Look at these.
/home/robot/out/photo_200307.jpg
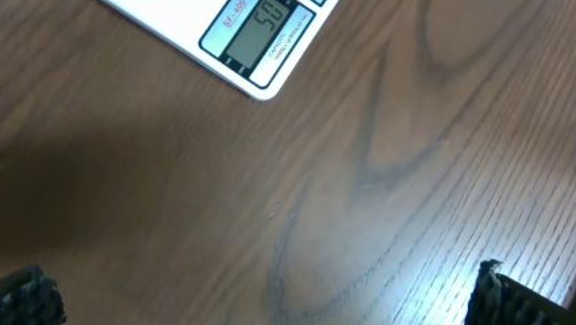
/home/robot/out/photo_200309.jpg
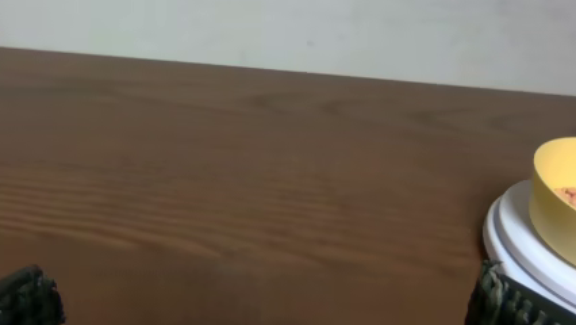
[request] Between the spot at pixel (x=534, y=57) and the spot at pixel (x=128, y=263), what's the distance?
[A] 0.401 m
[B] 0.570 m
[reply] B
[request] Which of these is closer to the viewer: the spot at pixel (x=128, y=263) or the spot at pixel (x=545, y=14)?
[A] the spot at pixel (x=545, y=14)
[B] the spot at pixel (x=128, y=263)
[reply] B
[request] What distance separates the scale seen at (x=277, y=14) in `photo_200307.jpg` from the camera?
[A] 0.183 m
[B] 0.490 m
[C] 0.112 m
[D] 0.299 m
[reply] D
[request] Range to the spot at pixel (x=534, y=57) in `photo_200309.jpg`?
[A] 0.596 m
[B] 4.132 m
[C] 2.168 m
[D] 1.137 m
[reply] A
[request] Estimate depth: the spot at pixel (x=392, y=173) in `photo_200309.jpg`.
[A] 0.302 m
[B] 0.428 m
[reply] B
